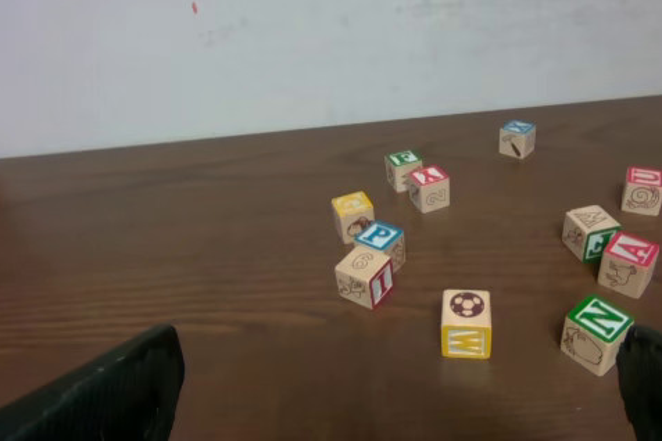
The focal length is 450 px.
Using pixel coordinates with the origin at the top-left corner, does the pale wooden cube seen at 465,303 have a larger x value than the plain-sided block seen at 632,253?
A) no
B) yes
Answer: A)
Trading the positions of the pale wooden cube seen at 465,303 and the plain-sided block seen at 632,253, which of them, the plain-sided block seen at 632,253 or the pale wooden cube seen at 465,303, moves to the right?
A) the plain-sided block
B) the pale wooden cube
Answer: B)
